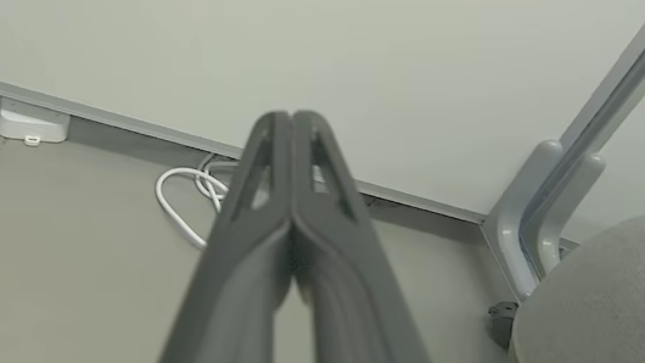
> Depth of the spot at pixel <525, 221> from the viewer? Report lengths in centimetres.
97.3
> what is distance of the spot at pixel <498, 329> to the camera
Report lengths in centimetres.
87.6
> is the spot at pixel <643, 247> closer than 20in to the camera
no
